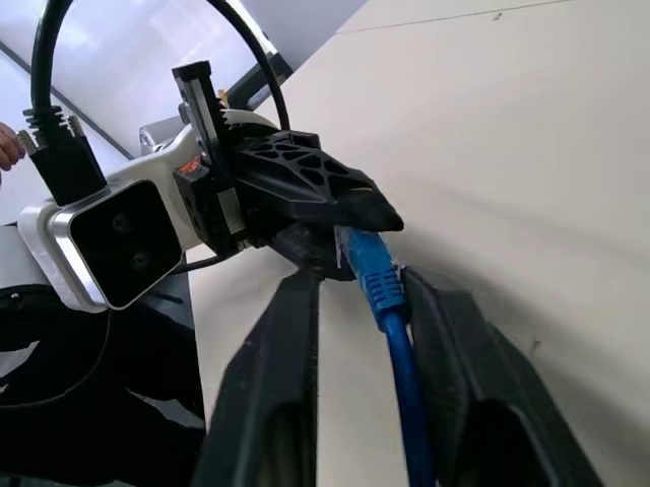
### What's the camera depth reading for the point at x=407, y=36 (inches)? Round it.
17

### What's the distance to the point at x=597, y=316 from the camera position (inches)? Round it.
6

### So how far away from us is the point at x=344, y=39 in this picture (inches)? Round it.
23

